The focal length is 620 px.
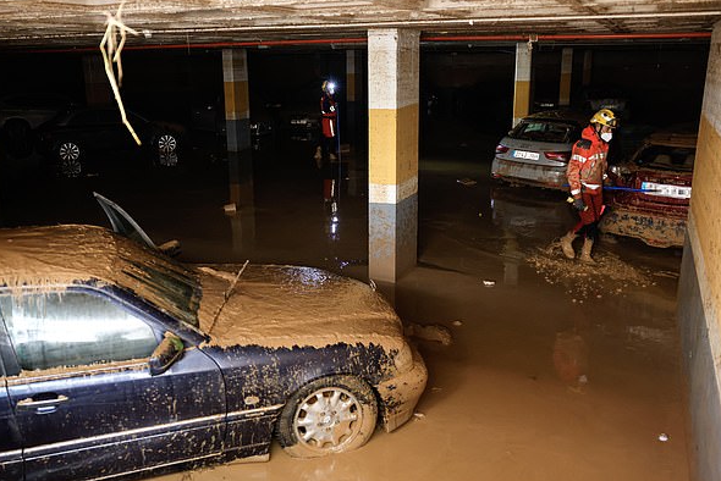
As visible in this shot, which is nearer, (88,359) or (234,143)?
(88,359)

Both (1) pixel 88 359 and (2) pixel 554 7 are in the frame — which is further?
(2) pixel 554 7

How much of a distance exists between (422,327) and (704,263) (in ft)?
8.68

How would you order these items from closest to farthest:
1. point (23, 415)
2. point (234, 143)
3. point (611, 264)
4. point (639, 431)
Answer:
point (23, 415) → point (639, 431) → point (611, 264) → point (234, 143)

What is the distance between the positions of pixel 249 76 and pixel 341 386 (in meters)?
23.8

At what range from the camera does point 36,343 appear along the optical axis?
143 inches

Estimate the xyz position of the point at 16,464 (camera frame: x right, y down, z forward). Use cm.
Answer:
(-200, 130, 359)

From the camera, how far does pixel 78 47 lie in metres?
13.2

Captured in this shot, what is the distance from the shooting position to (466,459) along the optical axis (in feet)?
14.1

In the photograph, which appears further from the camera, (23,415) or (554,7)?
(554,7)

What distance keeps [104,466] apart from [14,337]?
96 centimetres

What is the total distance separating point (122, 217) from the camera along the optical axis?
600cm

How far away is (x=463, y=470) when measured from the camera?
4177mm

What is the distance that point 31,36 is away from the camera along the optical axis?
8325 millimetres

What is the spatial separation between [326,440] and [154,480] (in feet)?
3.80

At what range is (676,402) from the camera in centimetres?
502

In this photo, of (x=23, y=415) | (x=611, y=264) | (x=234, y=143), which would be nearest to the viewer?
(x=23, y=415)

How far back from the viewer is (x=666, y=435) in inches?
180

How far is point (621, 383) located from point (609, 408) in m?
0.47

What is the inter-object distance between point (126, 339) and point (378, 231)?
4613 millimetres

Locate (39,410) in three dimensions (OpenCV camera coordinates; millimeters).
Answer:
(-1861, 989, 3582)

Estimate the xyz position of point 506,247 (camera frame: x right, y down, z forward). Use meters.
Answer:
(2.12, 0.10, 9.01)

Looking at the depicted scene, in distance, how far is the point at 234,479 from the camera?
408cm
